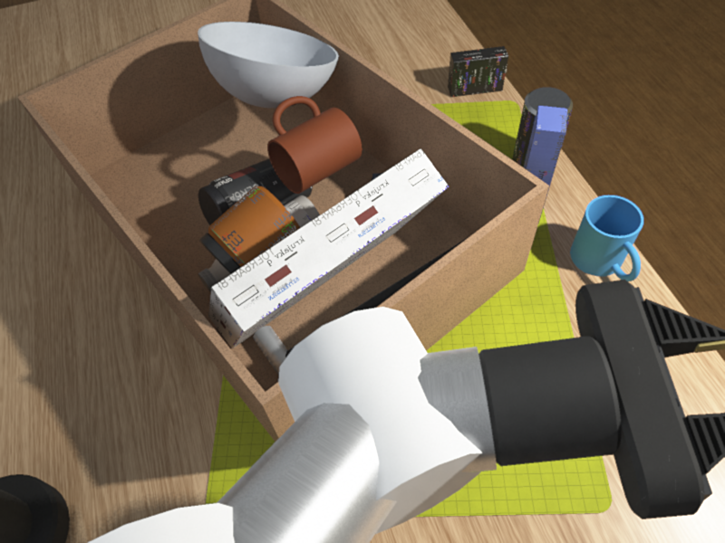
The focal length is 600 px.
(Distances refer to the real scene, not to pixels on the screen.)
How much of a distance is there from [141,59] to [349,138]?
364mm

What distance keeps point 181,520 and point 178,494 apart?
0.453m

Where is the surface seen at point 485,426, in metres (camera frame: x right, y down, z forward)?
(0.071, 0.090, 0.345)

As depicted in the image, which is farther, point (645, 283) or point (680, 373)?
point (645, 283)

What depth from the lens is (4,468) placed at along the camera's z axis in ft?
2.303

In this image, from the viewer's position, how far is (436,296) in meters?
0.663

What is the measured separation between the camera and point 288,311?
0.799 meters

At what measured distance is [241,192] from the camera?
2.624 feet

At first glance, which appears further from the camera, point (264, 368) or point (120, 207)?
point (120, 207)

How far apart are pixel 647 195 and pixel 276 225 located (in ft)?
5.288

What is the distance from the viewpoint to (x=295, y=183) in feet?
2.710

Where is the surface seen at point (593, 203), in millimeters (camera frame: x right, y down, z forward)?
(301, -89, 776)

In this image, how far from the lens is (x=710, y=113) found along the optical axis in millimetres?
2138

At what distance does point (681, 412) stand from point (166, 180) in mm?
815

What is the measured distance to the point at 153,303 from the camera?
823 mm

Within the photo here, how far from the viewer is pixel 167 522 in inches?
10.27

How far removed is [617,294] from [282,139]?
19.89 inches

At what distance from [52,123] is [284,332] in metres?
0.469

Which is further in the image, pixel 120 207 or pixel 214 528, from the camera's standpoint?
pixel 120 207

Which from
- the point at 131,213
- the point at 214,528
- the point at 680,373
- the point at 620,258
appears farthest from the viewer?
the point at 131,213

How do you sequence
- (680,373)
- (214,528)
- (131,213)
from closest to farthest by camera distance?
(214,528), (680,373), (131,213)

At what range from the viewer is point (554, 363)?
35.2cm

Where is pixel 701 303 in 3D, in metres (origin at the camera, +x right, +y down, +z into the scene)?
(0.969, 0.092, 1.700)
